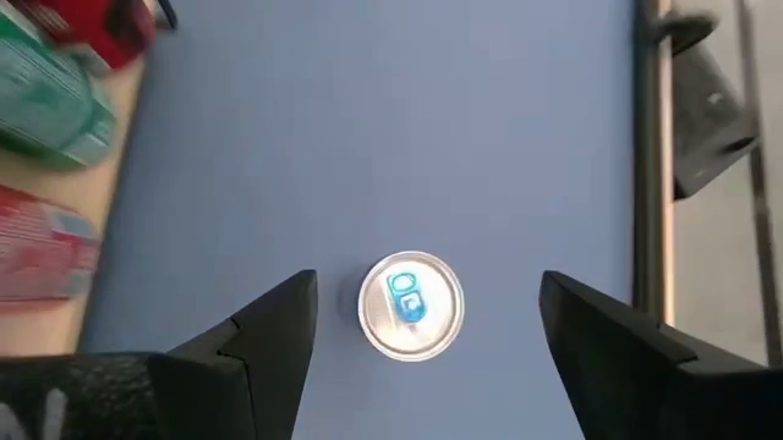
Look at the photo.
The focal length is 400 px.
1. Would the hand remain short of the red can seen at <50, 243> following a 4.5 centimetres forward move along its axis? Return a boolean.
true
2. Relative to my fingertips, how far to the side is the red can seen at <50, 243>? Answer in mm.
181 left
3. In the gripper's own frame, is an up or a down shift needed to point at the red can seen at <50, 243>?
down
